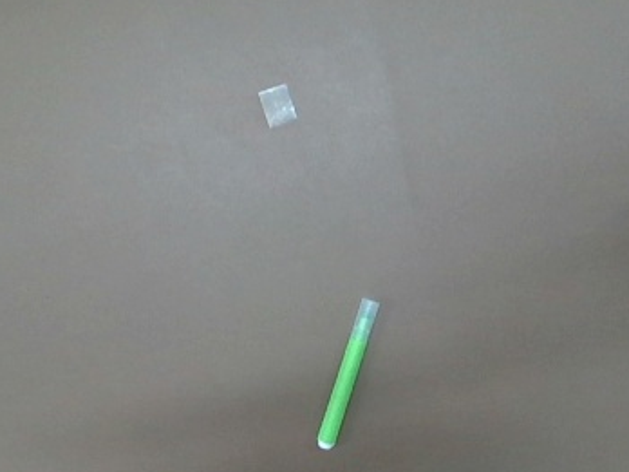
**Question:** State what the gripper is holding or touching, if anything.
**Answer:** No gripper is visible in the photo, and nothing is seen being held or touched.

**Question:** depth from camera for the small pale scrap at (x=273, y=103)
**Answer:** Somewhere near 584mm.

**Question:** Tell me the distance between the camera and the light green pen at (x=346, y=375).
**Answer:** Close to 578mm.

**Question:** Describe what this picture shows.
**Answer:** A bright green, pen-like stick with a translucent end and a small pale, shiny square scrap lie apart on a plain grayish-brown surface.

